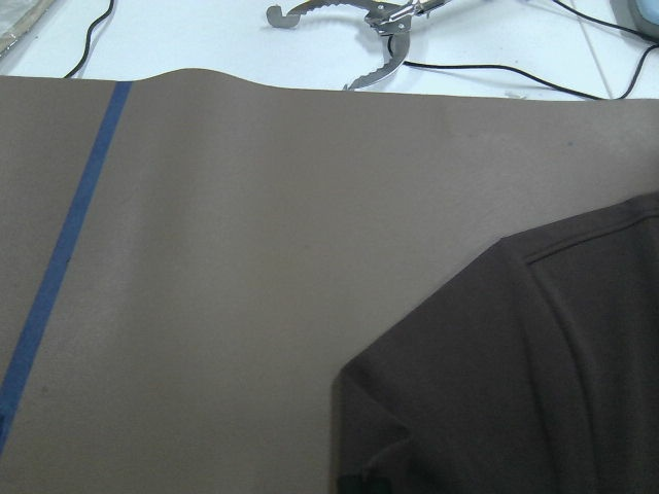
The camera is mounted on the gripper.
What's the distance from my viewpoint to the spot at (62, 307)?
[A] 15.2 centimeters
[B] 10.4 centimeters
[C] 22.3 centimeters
C

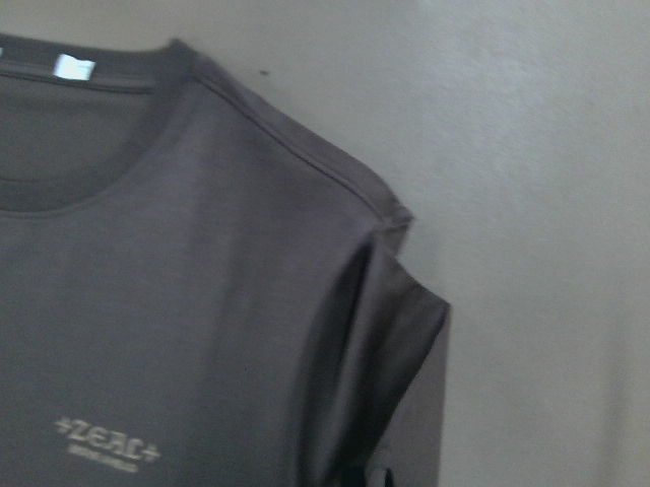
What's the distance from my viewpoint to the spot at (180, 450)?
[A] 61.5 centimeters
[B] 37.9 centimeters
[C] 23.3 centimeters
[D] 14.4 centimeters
C

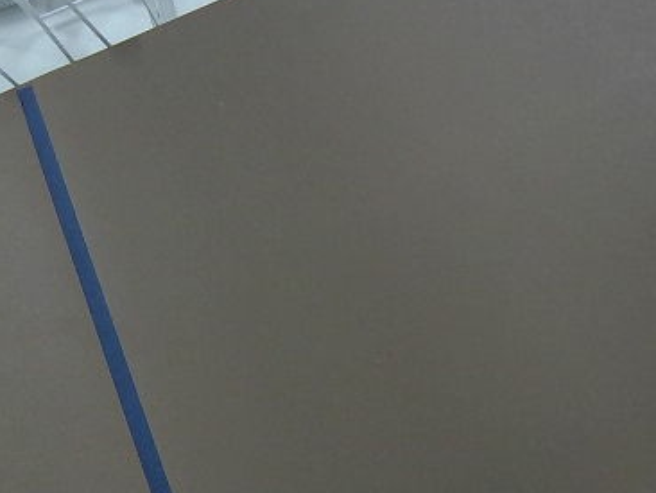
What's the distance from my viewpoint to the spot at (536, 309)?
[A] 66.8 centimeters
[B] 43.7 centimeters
B

